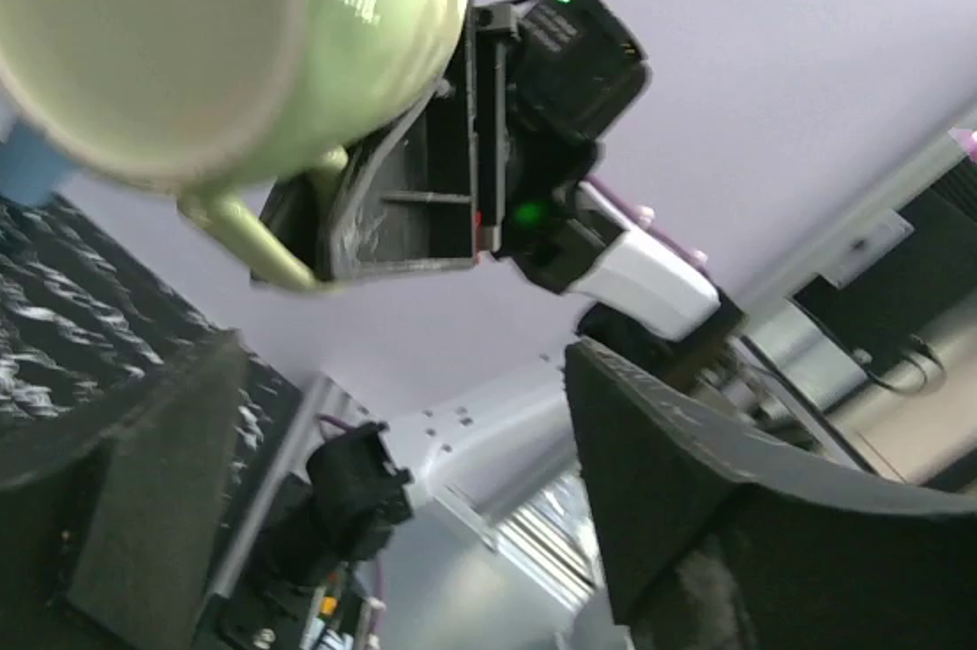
(1) whats the distance gripper tips -> the mug located at (202, 9)
Tell me briefly.
Solution: My estimate: 78 mm.
